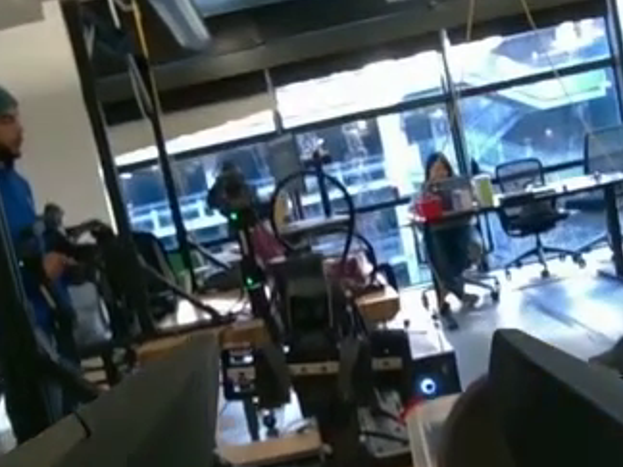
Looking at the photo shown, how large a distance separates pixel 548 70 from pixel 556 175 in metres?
0.805

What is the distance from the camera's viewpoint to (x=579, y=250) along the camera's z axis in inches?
195.11

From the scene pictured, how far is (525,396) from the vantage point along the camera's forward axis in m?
0.092

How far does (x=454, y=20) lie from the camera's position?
4818 millimetres

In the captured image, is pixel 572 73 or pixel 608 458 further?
pixel 572 73

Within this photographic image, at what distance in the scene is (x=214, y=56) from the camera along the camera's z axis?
489.4cm

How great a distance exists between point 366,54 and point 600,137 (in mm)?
1914

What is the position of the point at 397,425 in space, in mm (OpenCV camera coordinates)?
(110, 247, 791)

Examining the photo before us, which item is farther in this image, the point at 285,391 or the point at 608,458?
the point at 285,391

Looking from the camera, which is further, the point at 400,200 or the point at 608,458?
the point at 400,200

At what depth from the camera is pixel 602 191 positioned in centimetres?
489.1

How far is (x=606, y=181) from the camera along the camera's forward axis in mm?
4839

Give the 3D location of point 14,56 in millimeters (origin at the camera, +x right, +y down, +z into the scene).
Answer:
(-1780, -1058, 3768)

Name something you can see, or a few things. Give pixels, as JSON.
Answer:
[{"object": "person", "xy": [16, 204]}]

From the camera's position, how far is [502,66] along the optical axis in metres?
4.834

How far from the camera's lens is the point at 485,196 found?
192.19 inches

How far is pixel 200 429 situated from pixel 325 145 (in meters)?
4.889

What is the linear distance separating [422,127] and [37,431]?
4436 millimetres
